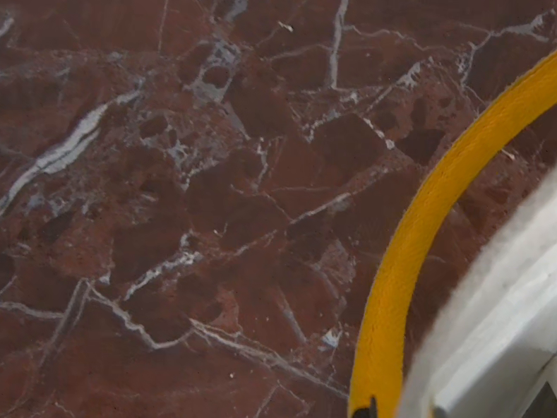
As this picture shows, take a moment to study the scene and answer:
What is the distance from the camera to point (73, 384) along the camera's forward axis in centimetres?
35.1

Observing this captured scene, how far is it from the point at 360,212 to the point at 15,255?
0.769 feet

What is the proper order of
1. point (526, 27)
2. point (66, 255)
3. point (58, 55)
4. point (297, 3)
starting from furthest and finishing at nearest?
point (58, 55) > point (66, 255) > point (297, 3) > point (526, 27)

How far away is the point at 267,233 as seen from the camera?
32.3cm

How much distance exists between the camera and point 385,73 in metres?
0.311

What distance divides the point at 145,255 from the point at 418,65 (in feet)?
0.709

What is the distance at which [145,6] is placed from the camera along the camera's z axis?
378mm

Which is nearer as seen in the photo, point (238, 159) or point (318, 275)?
point (318, 275)

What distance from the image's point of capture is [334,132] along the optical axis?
318 mm

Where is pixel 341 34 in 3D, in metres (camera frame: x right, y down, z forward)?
(0.044, -0.115, 0.325)

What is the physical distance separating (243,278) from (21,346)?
0.492 ft

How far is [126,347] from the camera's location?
0.343 m

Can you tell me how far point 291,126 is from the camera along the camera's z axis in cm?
32.8

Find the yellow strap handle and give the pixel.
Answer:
(387, 313)

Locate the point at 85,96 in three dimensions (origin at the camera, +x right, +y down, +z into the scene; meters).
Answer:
(-0.131, -0.077, 0.381)

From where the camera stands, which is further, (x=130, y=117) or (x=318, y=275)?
(x=130, y=117)

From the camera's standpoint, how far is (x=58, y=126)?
0.384m

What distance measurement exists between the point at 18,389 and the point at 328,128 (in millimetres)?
249
